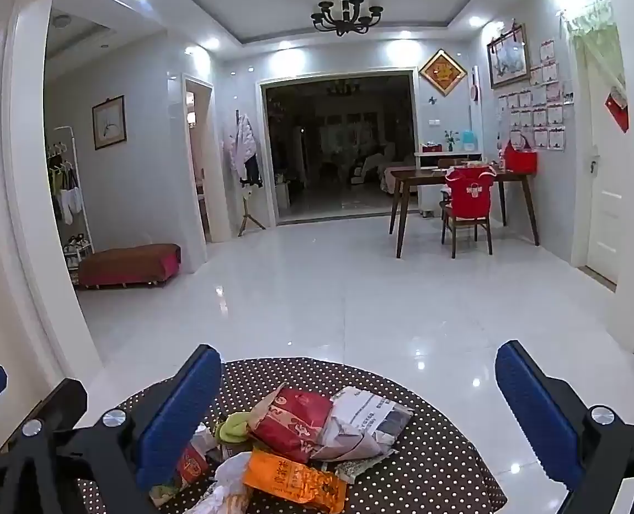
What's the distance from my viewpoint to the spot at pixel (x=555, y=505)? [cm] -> 65.8 centimeters
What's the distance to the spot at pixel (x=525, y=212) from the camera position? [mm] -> 3068 millimeters
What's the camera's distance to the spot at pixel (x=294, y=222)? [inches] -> 194.2 inches
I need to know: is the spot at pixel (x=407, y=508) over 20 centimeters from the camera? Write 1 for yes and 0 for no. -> 1
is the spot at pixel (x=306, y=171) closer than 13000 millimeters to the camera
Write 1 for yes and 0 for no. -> 1
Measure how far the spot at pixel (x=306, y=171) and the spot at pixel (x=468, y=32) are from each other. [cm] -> 339.8 centimeters
